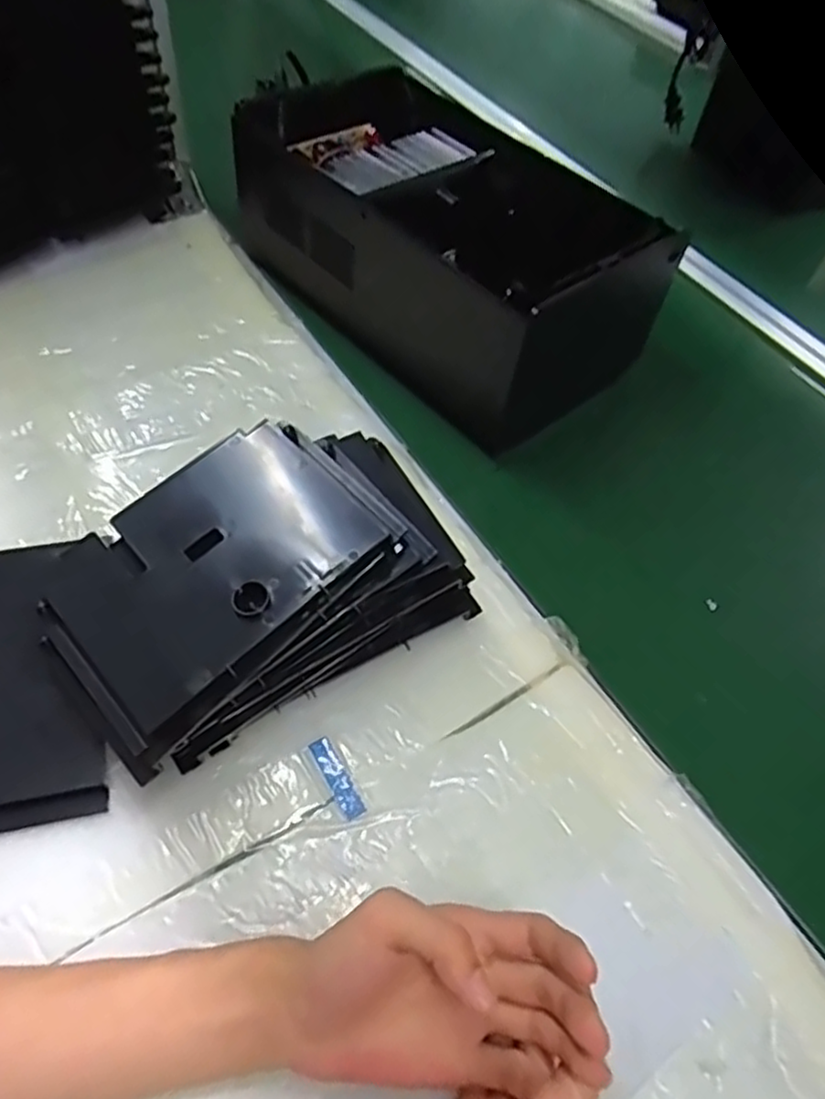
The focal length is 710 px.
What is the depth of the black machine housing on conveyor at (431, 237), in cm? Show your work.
Endpoints: (232, 116), (639, 355)
True size ≈ 41.4 cm
Size in pixels = √((639 - 232)² + (355 - 116)²) = 472 px
Distance = focal length × true size / size in pixels = 710 × 41.4 / 472 = 62.3 cm
